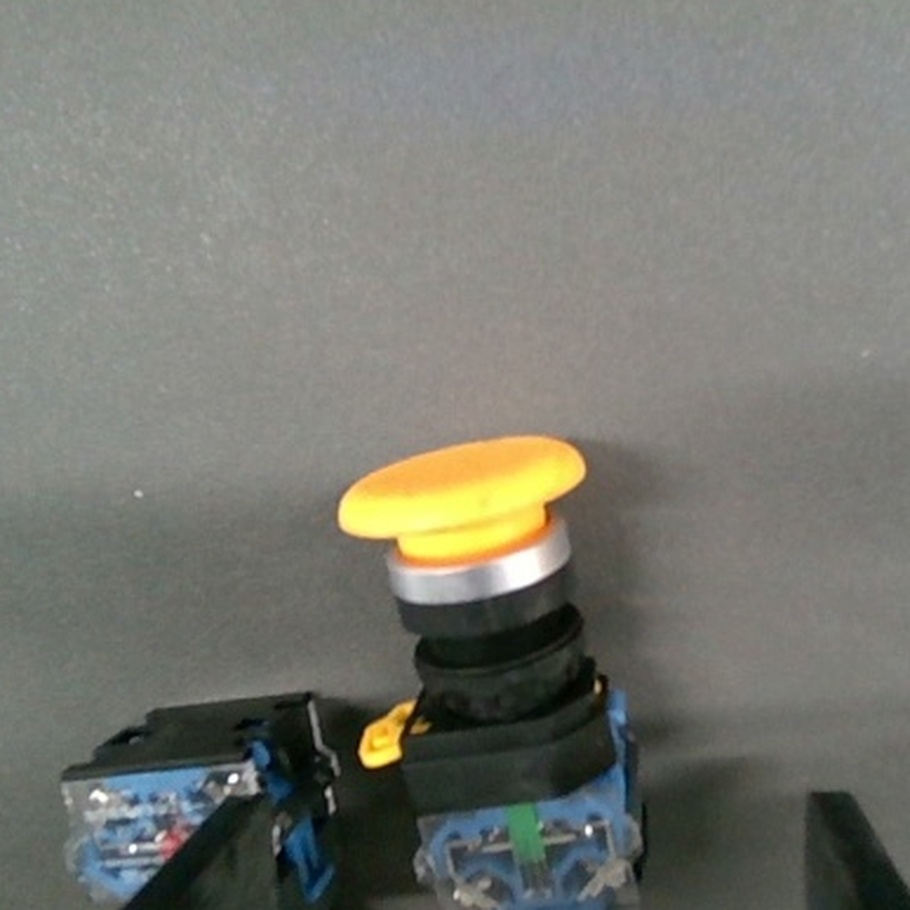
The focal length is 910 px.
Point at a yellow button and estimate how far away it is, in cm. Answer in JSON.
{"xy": [469, 502], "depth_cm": 13.8}
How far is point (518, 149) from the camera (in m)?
0.148
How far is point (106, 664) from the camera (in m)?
0.170
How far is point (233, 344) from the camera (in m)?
0.157
